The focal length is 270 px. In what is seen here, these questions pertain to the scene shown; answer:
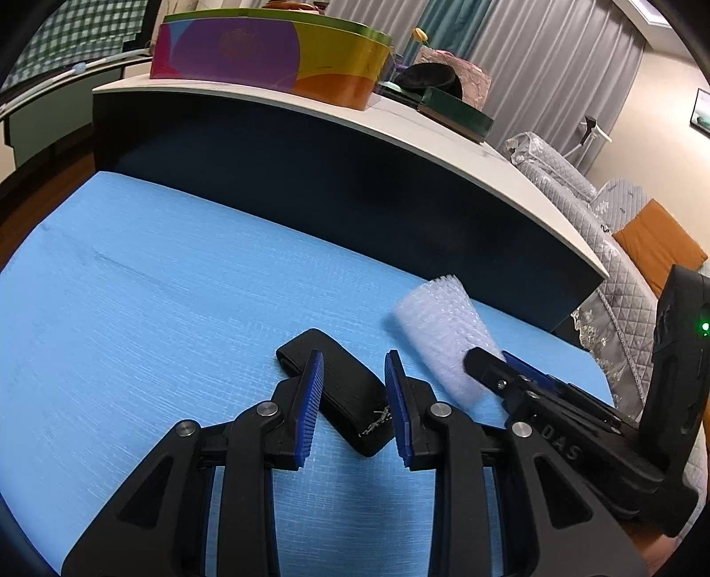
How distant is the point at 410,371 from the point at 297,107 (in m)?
0.190

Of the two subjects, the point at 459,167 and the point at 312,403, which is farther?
the point at 459,167

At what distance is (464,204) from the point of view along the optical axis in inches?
7.13

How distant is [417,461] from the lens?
2.54 inches

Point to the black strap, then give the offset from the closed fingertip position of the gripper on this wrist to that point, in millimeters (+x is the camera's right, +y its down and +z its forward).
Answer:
(351, 395), offset (-2, 15, -9)

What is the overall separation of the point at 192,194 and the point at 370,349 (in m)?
0.203

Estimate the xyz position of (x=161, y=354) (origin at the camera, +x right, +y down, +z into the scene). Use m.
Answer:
(-0.103, 0.034, 0.116)

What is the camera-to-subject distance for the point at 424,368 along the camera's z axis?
0.170 m

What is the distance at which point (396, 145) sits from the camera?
16.2 centimetres

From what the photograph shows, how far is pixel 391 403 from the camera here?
0.101 meters

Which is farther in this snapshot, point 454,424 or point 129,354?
point 129,354

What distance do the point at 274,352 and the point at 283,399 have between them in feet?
0.202

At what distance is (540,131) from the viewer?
146.8 centimetres

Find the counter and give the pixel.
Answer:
[400, 122]

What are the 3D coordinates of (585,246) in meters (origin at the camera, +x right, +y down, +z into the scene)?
(0.258, -0.049, 0.223)

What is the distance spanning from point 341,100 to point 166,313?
0.196 m

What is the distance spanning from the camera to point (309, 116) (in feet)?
0.509

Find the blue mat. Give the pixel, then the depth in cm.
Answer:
(178, 289), 14.4 cm

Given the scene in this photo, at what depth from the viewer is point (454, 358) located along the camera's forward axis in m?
0.160

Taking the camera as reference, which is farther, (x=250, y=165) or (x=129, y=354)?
(x=250, y=165)
